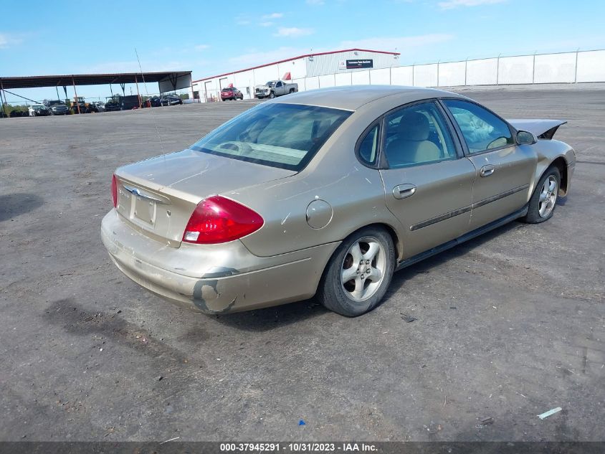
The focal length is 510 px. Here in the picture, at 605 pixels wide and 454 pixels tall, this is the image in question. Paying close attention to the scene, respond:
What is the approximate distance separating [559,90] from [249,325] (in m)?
37.1

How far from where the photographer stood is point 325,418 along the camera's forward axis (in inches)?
103

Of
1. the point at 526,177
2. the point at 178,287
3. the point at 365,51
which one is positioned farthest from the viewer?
the point at 365,51

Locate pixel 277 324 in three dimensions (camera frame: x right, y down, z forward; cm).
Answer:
(-18, 70, 363)

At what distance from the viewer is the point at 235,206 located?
9.78 ft

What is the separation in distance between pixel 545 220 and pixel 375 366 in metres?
3.63

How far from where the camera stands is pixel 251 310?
3.48 m

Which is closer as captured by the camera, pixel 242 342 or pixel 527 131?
pixel 242 342

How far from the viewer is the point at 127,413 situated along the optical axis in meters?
2.72

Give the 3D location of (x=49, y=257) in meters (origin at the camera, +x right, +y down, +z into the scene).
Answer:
(-2.54, 0.31, 5.09)

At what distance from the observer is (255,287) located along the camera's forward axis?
308 centimetres

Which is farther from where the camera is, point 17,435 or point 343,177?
point 343,177

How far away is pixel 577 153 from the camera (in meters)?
9.79

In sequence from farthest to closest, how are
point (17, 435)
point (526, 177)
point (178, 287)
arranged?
1. point (526, 177)
2. point (178, 287)
3. point (17, 435)

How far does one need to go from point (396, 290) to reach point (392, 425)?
167 cm

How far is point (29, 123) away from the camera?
82.0 feet

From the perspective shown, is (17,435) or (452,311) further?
(452,311)

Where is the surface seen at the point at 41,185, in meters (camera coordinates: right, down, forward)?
(-4.34, -0.69, 8.43)

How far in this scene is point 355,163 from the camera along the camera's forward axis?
3.55 meters

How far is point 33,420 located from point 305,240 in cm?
180

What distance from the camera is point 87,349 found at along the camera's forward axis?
3352mm

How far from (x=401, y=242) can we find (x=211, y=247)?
1559 mm

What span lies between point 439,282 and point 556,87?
3955cm
